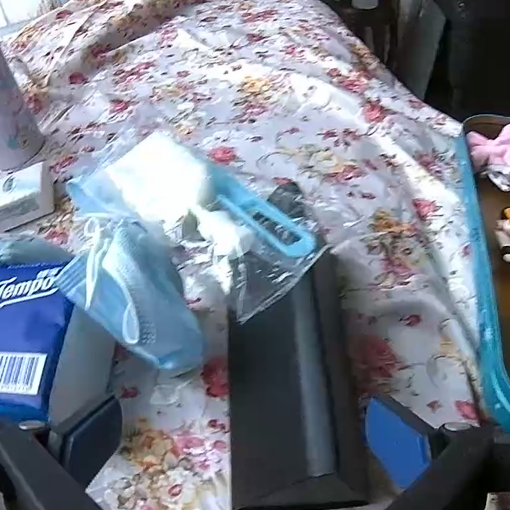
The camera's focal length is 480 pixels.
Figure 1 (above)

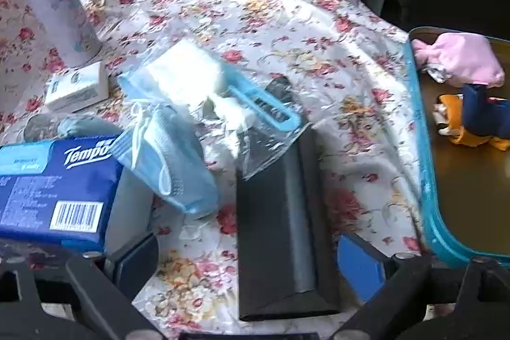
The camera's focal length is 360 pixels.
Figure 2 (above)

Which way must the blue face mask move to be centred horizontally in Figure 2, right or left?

right

